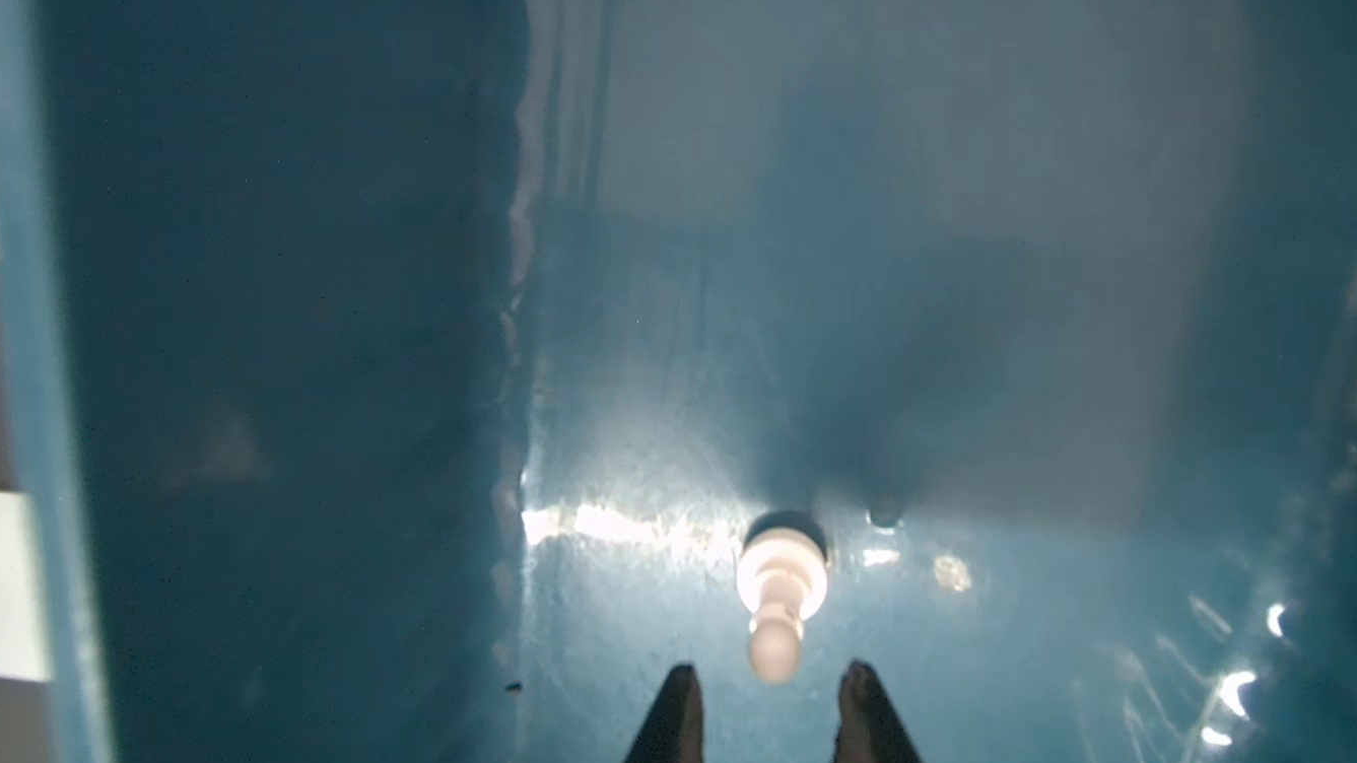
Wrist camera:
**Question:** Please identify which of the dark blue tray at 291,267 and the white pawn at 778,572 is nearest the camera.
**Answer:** the dark blue tray

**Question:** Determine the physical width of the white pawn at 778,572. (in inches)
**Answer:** roughly 0.6 in

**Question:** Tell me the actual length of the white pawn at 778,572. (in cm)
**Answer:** roughly 2.7 cm

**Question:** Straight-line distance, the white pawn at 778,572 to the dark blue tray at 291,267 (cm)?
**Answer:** roughly 8.1 cm

